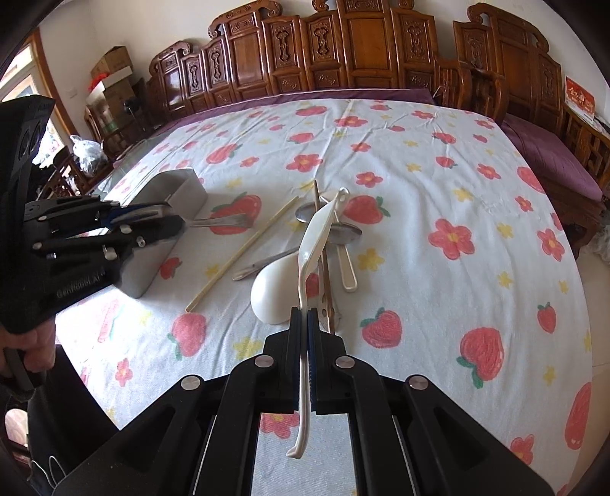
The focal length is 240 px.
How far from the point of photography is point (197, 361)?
0.192 meters

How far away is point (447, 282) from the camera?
0.191 m

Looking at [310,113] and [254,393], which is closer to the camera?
[254,393]

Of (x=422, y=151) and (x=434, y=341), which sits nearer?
(x=434, y=341)

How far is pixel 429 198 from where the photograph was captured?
256mm

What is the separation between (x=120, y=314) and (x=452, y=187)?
0.484 metres

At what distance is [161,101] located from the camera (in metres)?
1.338

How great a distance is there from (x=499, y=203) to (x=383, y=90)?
38.15 inches

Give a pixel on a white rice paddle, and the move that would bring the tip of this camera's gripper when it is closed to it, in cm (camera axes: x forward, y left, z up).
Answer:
[314, 237], offset (1.7, -0.6, 4.9)

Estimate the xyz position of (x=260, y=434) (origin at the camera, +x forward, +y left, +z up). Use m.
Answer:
(0.145, 0.034, -0.139)

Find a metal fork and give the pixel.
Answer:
[225,221]

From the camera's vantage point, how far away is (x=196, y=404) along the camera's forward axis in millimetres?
57

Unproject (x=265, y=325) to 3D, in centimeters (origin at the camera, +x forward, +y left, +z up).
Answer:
(20.4, 3.5, -6.1)

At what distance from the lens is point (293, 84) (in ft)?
3.442

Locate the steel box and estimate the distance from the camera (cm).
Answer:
(145, 266), 25.0 cm

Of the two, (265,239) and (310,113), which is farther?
(310,113)

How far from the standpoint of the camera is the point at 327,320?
0.195 metres

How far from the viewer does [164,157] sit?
0.552 metres

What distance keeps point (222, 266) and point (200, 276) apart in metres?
0.029

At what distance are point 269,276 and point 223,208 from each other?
165 millimetres
